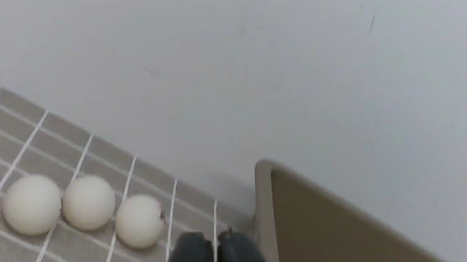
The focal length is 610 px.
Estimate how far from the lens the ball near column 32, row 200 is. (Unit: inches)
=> 17.1 inches.
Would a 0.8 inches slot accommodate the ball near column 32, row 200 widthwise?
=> No.
